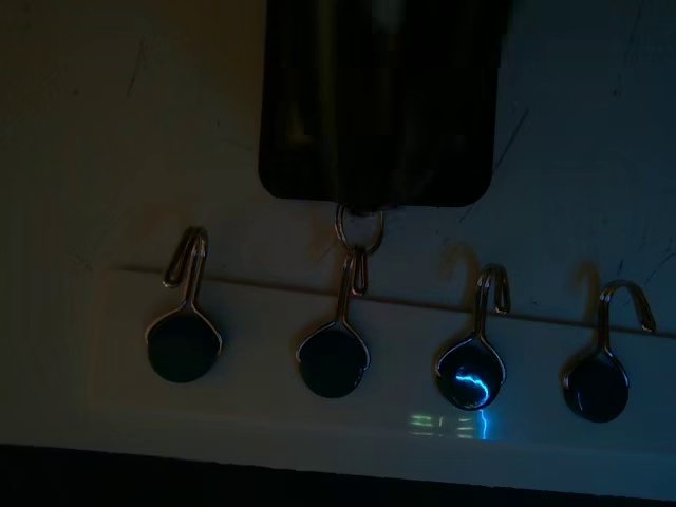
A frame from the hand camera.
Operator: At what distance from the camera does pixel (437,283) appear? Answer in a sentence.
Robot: The image puts pixel (437,283) at a depth of 0.126 m.
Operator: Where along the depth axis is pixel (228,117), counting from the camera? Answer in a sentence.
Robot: From the viewpoint of this photo, pixel (228,117) is 0.118 m away.
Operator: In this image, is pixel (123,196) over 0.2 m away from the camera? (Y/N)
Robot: N.
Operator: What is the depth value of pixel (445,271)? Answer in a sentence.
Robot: Measured from the camera, pixel (445,271) is 0.126 m away.
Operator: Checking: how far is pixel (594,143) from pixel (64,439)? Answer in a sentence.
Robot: The distance from pixel (594,143) to pixel (64,439) is 0.182 m.
